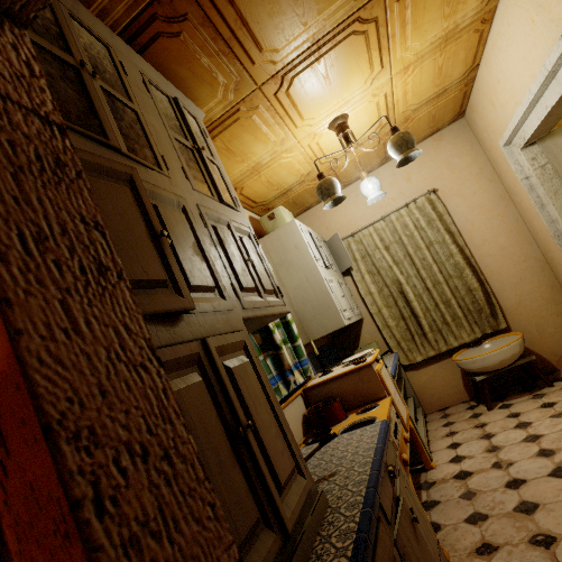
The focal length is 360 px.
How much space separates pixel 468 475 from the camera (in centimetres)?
256

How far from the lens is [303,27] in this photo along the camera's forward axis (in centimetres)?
210

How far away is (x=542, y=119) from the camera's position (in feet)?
9.17

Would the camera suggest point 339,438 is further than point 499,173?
No

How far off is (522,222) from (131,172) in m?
4.23

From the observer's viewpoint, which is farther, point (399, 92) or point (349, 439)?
point (399, 92)

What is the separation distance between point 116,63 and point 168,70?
54 centimetres

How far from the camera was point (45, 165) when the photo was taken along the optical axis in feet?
1.89

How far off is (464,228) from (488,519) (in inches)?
121

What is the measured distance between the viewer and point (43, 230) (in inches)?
20.0

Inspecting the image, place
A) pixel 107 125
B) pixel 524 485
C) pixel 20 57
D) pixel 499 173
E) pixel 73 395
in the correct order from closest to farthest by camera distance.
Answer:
1. pixel 73 395
2. pixel 20 57
3. pixel 107 125
4. pixel 524 485
5. pixel 499 173

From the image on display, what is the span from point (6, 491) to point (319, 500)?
1.03 meters

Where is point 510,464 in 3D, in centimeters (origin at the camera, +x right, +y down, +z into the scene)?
(161, 129, 246)

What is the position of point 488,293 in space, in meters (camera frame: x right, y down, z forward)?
(2.26, 0.15, 3.99)

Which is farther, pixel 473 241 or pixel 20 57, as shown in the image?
pixel 473 241

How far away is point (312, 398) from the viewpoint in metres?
2.70

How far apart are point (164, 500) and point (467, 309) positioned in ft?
14.0

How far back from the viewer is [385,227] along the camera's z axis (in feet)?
14.5

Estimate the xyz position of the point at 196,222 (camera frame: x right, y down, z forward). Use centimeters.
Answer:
(-33, -22, 141)

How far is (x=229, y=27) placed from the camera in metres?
1.88

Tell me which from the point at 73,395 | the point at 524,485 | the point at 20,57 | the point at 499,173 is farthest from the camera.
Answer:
the point at 499,173

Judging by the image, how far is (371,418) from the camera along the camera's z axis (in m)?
2.19

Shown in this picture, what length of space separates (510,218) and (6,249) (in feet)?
15.2
